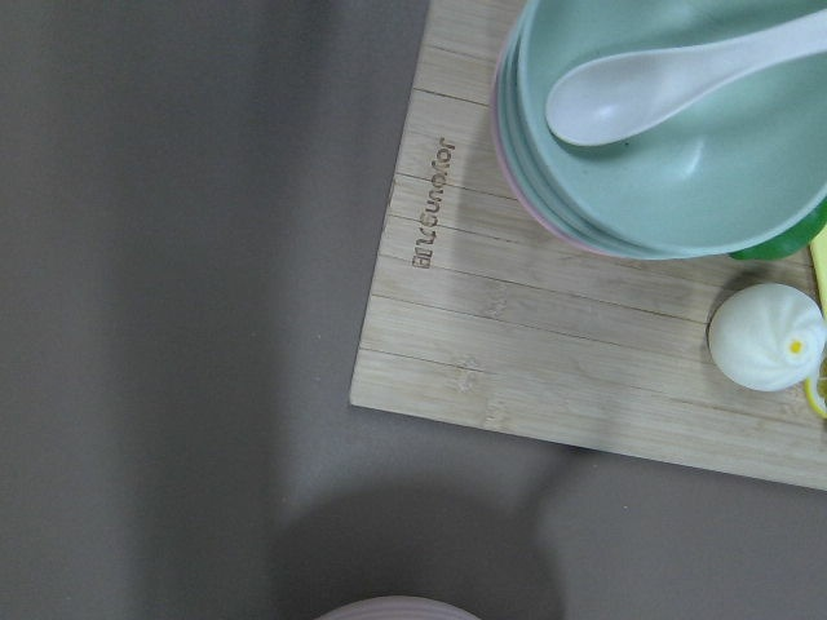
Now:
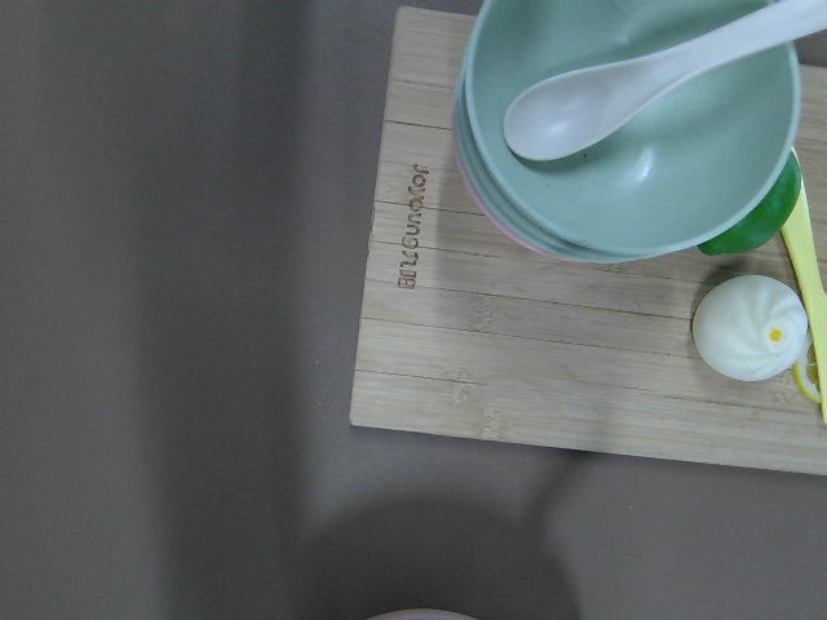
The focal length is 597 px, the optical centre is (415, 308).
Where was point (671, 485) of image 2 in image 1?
[668, 488]
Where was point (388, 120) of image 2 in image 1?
[417, 89]
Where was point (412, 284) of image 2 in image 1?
[427, 264]
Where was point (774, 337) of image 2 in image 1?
[794, 349]
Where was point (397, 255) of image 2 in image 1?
[414, 232]
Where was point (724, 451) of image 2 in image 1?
[726, 459]
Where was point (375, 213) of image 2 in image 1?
[395, 186]
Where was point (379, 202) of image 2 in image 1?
[400, 174]
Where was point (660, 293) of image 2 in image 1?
[680, 295]
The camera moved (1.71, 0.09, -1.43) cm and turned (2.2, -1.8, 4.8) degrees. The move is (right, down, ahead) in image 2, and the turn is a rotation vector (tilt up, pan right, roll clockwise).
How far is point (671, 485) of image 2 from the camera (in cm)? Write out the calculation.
Same point in image 1: (668, 488)
Lens distortion: small
With the camera's turn undone = (668, 488) rotated by (-2.2, 1.8, -4.8) degrees = (709, 493)
Parallax in x = 709 - 671 = 38 px
Pixels from centre = 709 - 415 = 294 px
Depth = (focal length * move right - pixels from centre * move ahead) / parallax = (597 * 1.71 - 294 * (-1.43)) / 38 = (1020.87 - (-420.42)) / 38 = 1441.29 / 38 = 37.9 cm
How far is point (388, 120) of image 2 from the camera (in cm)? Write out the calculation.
Same point in image 1: (417, 89)
Lens distortion: small
With the camera's turn undone = (417, 89) rotated by (-2.2, 1.8, -4.8) degrees = (418, 114)
Parallax in x = 418 - 388 = 30 px
Pixels from centre = 418 - 415 = 3 px
Depth = (focal length * move right - pixels from centre * move ahead) / parallax = (597 * 1.71 - 3 * (-1.43)) / 30 = (1020.87 - (-4.29)) / 30 = 1025.16 / 30 = 34.2 cm
